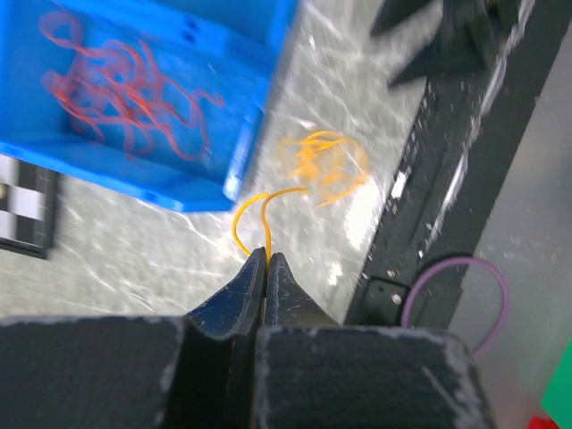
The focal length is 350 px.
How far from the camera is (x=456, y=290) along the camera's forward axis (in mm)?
429

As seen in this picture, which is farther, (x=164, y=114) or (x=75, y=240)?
(x=75, y=240)

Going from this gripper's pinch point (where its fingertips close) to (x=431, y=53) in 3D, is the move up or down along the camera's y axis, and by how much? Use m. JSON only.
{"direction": "up", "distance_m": 0.135}

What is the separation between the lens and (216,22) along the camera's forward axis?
1.248ft

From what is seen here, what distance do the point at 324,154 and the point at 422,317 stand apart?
0.240 m

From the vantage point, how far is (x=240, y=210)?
42.9cm

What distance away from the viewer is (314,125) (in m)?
0.401

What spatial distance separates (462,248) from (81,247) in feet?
1.583

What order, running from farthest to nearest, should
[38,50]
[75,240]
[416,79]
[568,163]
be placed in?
[75,240] > [568,163] > [38,50] > [416,79]

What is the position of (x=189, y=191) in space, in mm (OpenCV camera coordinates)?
(-97, -25, 356)

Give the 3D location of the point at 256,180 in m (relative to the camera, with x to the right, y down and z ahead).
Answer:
(-0.034, -0.043, 0.421)

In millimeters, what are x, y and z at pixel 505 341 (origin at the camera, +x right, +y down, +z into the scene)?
(281, 159, 441)

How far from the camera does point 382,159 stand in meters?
0.404

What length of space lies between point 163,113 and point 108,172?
0.369 ft

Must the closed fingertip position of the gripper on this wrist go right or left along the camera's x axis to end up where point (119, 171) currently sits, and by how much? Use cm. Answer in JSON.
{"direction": "left", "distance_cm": 15.9}

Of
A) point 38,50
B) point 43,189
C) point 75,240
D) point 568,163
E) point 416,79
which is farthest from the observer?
point 75,240

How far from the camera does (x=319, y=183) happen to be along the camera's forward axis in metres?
0.416

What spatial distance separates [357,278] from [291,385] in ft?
1.392

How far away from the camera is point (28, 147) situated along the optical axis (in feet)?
1.079

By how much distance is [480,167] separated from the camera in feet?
1.292

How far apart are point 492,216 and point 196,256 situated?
363mm

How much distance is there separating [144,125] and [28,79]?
0.379ft

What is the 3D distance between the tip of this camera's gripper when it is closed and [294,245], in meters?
0.288

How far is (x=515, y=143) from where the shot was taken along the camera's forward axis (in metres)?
0.385

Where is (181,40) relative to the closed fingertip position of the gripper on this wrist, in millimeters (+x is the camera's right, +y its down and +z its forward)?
(-79, -163, 136)

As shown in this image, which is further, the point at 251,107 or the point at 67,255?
the point at 67,255

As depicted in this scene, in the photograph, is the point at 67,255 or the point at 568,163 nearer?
the point at 568,163
